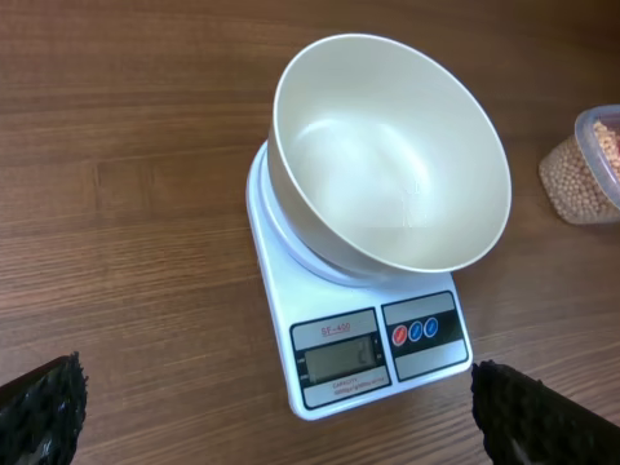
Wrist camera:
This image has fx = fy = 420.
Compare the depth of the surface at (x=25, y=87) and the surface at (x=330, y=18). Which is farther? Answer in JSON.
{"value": "surface at (x=330, y=18)"}

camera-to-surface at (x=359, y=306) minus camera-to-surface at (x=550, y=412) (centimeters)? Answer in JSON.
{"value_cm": 22.4}

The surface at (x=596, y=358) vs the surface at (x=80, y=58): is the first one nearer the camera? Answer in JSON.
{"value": false}

